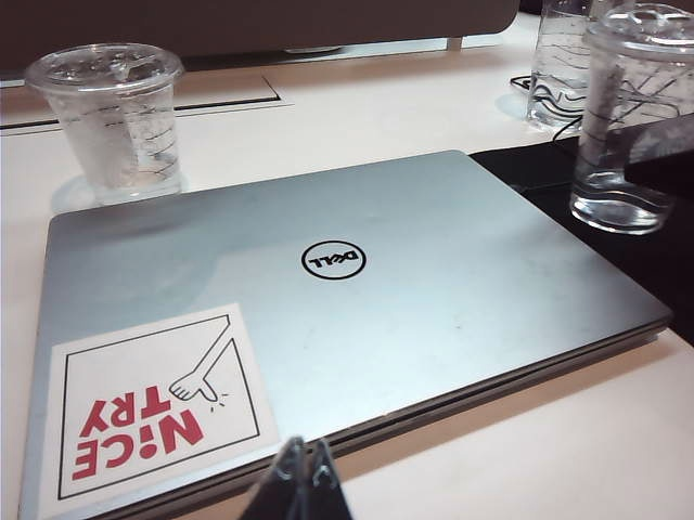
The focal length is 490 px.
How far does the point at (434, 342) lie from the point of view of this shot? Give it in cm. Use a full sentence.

The camera sees the point at (434, 342) at a depth of 25.5 centimetres.

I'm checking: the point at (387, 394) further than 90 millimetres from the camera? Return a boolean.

true

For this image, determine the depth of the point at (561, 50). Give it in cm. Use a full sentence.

From where the picture was taken, the point at (561, 50) is about 48.7 centimetres away.

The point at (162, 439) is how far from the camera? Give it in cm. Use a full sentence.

The camera is separated from the point at (162, 439) by 20.7 centimetres.

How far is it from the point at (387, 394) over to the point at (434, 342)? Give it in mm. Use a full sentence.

The point at (387, 394) and the point at (434, 342) are 42 millimetres apart.

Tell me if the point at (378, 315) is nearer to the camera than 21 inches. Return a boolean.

true

